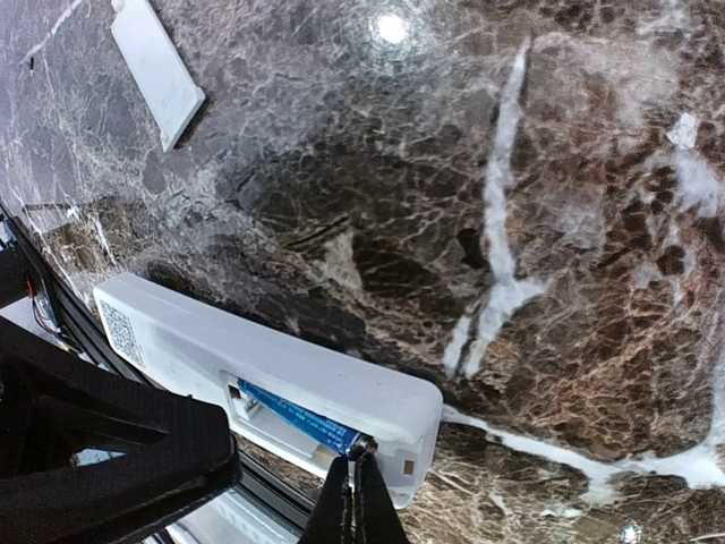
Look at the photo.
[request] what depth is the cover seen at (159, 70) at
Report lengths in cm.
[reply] Approximately 10.3 cm.
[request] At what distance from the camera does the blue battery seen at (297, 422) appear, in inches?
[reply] Approximately 3.8 in.
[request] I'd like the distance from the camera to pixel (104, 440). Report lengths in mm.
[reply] Approximately 92 mm.
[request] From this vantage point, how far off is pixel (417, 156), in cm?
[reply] Approximately 7.4 cm.
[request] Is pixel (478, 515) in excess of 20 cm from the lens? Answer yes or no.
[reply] No.
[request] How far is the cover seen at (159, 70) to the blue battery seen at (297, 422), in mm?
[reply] Approximately 115 mm.
